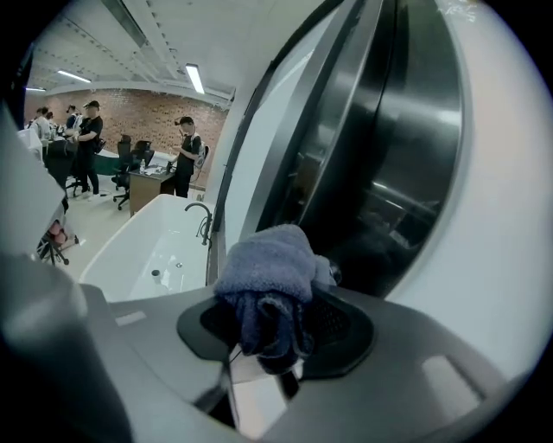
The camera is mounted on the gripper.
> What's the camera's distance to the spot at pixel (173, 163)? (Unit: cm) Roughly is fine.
The camera is 169 centimeters from the spot at pixel (173, 163).
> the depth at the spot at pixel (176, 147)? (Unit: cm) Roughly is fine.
155 centimeters, roughly.
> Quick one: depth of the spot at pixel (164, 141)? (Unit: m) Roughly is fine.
2.53 meters or so.
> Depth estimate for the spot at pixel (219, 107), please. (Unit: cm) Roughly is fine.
264 centimeters, roughly.
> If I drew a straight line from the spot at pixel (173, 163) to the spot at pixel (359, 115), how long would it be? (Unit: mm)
Around 2511 millimeters, point to point.
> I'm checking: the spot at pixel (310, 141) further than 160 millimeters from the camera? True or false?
false
